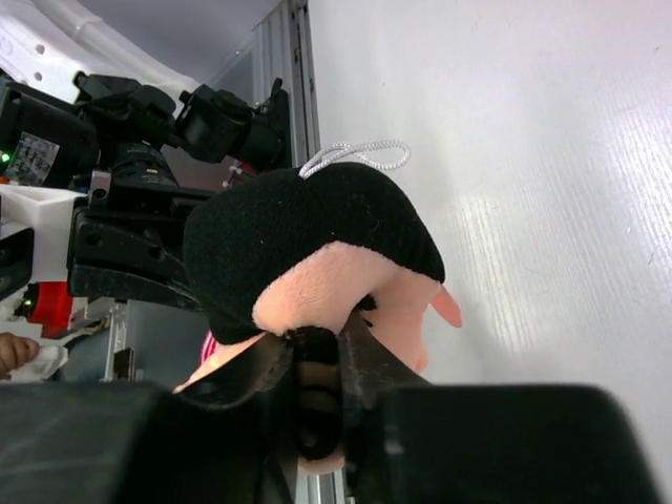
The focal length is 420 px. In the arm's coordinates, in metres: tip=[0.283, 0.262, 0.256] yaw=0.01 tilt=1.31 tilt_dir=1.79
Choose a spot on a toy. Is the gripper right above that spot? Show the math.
Toy: at (295, 249)
Where the gripper would land: (323, 308)
Error right in the image: about 0.019 m, ignoring height (the point only appears left of the landing spot because of the viewpoint)
Error up in the image: about 0.008 m
Image right, in the arm's axes = (cos(yaw), sin(yaw)) = (cos(0.01), sin(0.01)) = (1.000, 0.010)
Image up, in the arm's axes = (-sin(yaw), cos(yaw)) = (-0.010, 1.000)
Move = error right * image right + error up * image up = 0.019 * (1.000, 0.010) + 0.008 * (-0.010, 1.000) = (0.019, 0.008) m
Goal = tip + move = (0.283, 0.262) + (0.019, 0.008) = (0.302, 0.270) m
Distance to move = sqrt(0.019^2 + 0.008^2) = 0.021 m
Lined up (within 0.02 m)? 0.021 >= 0.02, so no
